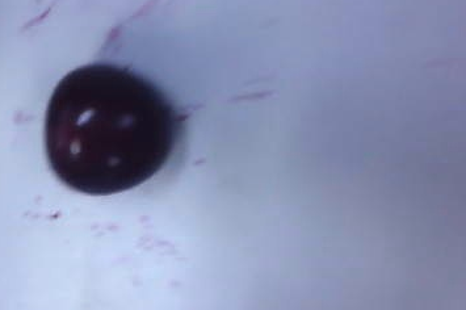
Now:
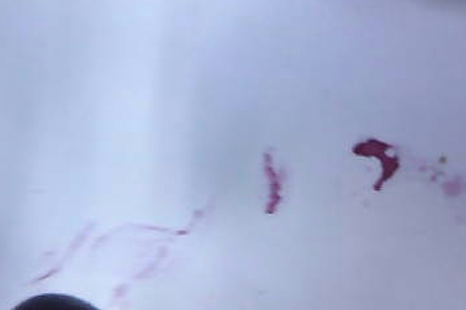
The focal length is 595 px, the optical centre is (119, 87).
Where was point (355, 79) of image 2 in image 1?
out of view
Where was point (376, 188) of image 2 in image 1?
out of view
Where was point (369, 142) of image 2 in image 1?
out of view
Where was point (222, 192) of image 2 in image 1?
out of view
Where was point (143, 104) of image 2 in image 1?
out of view
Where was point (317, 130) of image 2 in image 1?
out of view
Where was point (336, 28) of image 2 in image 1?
out of view
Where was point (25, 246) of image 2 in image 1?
out of view
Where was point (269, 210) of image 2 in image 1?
out of view
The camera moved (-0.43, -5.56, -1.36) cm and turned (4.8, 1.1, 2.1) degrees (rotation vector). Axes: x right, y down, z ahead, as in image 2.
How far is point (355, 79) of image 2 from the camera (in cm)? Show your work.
Match in image 1: out of view, so can't triangulate
Estimated depth ≈ 14.1 cm
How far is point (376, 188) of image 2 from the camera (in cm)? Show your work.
Match in image 1: out of view, so can't triangulate
Estimated depth ≈ 14.1 cm
